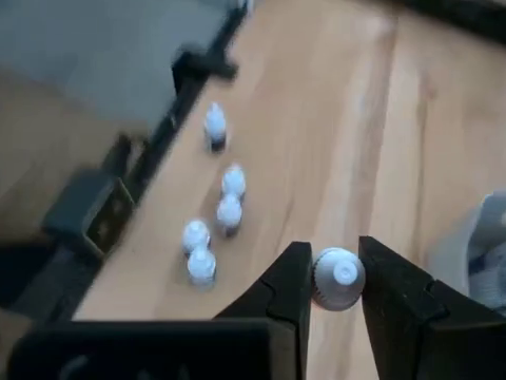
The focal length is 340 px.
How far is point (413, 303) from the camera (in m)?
0.064
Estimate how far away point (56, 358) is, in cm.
3.5
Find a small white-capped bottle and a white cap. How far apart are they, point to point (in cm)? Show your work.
Small white-capped bottle: at (230, 210), depth: about 24.0 cm
White cap: at (337, 278), depth: about 8.9 cm
Difference in the image plane: about 6.0 cm
Depth difference = 24.0 - 8.9 = 15.1 cm
Straight-line distance = sqrt(difference in the image plane^2 + depth difference^2) = sqrt(6.0^2 + 15.1^2) = 16.2 cm
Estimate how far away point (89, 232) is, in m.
0.204
